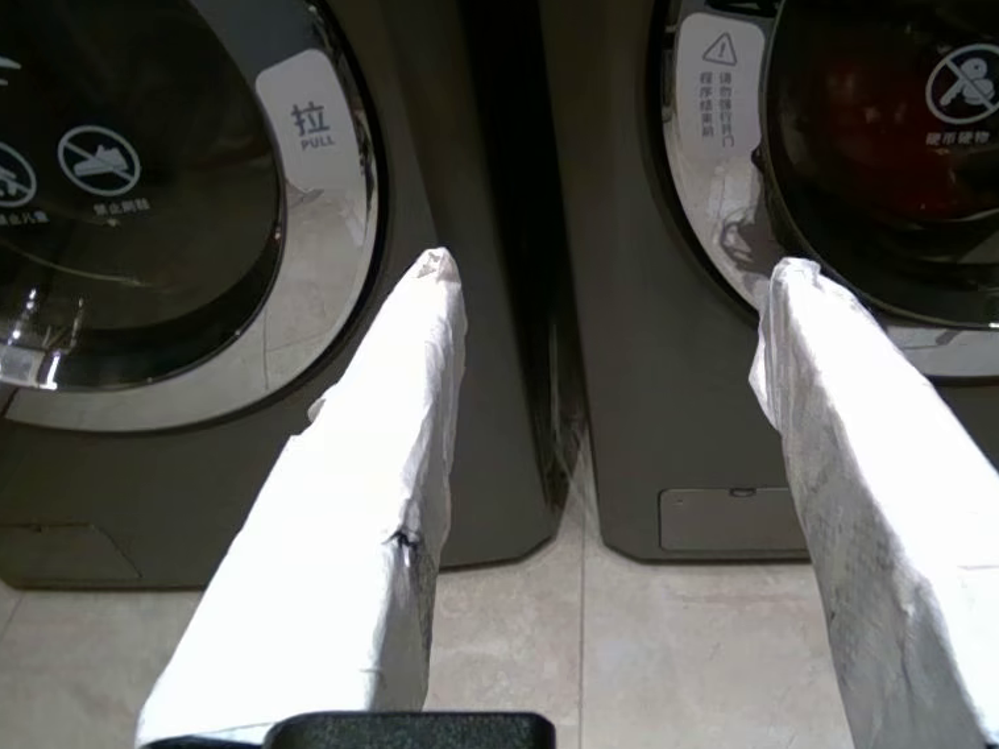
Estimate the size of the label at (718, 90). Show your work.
True size ≈ 9.6 cm
Edges: (716, 161), (721, 18)
Size in the image = √((721 − 716)² + (161 − 18)²) = 143 px
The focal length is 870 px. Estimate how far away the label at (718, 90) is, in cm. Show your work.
Distance from the camera = focal length × true size ÷ size in the image = 870 × 9.6 ÷ 143 = 58.4 cm
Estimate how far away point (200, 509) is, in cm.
90.1
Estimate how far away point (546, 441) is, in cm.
92.3
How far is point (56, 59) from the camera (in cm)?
57.1
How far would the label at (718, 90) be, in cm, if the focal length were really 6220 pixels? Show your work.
Distance from the camera = focal length × true size ÷ size in the image = 6220 × 9.6 ÷ 143 = 417.6 cm
